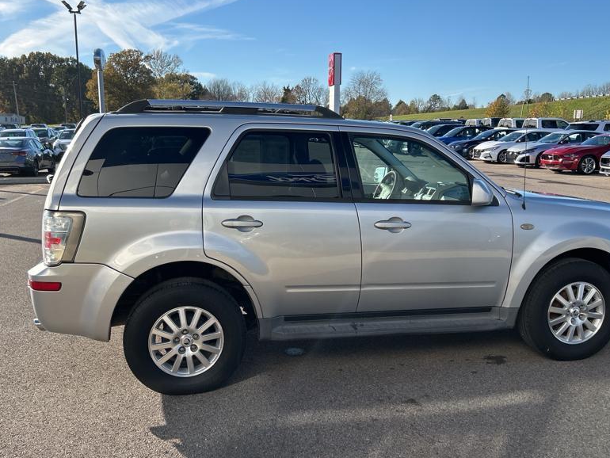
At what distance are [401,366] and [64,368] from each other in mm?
2597

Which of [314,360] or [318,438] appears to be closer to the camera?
[318,438]

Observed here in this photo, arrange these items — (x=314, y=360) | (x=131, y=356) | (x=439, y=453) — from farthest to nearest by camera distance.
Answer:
(x=314, y=360)
(x=131, y=356)
(x=439, y=453)

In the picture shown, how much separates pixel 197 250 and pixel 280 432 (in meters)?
1.28

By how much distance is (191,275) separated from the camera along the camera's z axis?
406cm

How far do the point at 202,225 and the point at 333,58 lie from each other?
1275 cm

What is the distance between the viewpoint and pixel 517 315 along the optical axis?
14.7 feet

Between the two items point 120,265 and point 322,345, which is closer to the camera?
point 120,265

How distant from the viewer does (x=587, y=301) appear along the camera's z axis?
4.47 m

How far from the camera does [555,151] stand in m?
22.4

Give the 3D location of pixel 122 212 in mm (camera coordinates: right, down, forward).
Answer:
(-1199, -106, 3786)

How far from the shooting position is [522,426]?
3.51 m

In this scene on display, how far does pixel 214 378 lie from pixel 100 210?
4.48ft

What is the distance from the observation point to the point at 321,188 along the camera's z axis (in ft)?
13.6

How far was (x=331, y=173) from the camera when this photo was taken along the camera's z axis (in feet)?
13.7

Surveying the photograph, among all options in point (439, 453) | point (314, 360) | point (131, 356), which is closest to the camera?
point (439, 453)

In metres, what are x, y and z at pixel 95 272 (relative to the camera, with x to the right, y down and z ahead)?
(-1.38, 0.29, 3.80)

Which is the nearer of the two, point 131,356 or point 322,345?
point 131,356

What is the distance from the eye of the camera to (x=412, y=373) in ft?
14.1

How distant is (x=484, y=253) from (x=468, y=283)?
0.81 ft

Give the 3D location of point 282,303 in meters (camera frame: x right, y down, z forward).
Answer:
(-0.16, 0.53, 4.07)

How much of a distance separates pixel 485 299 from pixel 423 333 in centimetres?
55

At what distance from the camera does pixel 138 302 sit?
12.8 ft
